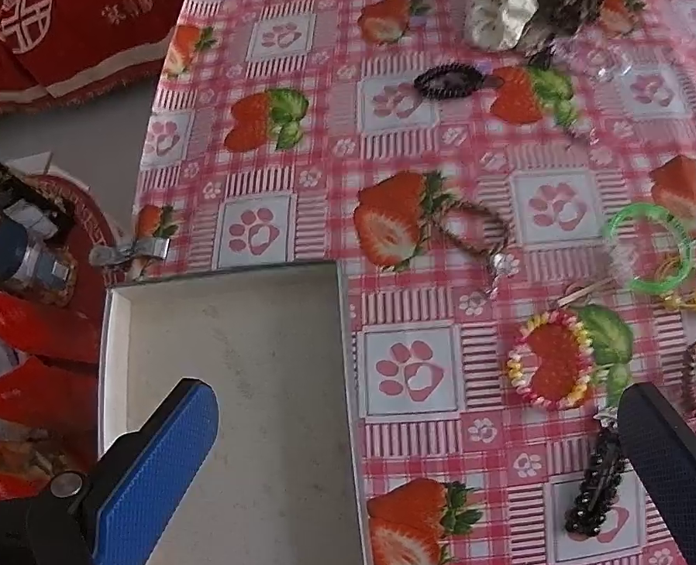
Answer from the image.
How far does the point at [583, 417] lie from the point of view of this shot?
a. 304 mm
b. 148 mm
a
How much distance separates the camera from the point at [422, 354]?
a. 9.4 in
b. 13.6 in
b
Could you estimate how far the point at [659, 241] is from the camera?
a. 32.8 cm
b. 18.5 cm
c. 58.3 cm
a
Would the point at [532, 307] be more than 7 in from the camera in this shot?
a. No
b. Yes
b
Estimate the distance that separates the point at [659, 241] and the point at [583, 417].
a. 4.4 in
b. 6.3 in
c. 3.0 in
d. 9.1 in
b
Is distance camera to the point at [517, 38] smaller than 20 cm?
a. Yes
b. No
b
